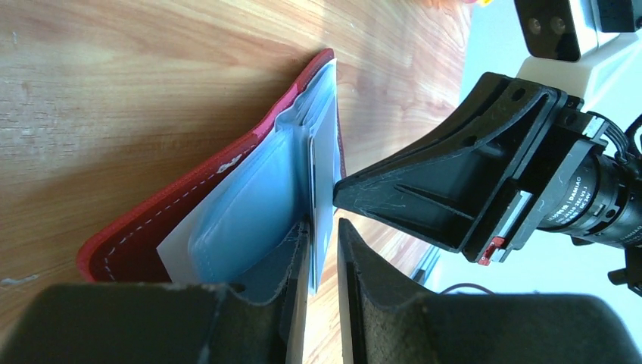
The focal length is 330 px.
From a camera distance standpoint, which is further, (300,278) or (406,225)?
(406,225)

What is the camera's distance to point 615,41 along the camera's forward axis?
0.543ft

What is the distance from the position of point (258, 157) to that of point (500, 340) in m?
0.10

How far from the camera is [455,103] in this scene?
594 mm

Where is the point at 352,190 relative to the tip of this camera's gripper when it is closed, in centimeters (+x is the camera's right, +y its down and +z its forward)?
(1.6, -1.4, 3.7)

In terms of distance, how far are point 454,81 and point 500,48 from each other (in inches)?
6.25

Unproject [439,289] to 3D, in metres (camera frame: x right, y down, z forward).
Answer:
(0.268, 0.247, 0.776)

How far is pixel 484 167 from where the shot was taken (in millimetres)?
179

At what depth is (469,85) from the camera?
65.7 cm

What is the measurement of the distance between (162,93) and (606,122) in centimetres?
19.2

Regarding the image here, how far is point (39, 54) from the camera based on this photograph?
0.08 metres

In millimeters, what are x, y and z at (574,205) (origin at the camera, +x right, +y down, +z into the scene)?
(140, 11, 182)

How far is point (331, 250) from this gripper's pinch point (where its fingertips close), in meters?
0.10

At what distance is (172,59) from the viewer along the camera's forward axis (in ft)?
0.35

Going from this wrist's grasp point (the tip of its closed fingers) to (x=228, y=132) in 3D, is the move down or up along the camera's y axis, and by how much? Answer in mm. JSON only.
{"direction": "up", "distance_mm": 39}

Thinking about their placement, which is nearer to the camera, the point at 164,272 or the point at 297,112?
the point at 164,272

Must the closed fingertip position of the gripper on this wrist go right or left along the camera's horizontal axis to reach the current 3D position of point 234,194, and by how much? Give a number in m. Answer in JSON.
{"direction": "left", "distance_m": 0.030}

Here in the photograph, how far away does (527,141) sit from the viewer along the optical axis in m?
0.16

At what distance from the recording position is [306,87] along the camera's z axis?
15.9 cm

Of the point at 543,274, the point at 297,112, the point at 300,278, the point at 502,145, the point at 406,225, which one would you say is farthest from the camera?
the point at 543,274

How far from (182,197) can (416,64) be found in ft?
1.01

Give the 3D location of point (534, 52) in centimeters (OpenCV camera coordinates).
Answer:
(12.6, -8.1, 19.7)

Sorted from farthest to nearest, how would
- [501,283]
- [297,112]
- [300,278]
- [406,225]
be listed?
[501,283]
[406,225]
[297,112]
[300,278]

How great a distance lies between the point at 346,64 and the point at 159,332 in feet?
0.67

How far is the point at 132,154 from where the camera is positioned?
10.0 centimetres

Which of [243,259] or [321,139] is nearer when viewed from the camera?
[243,259]
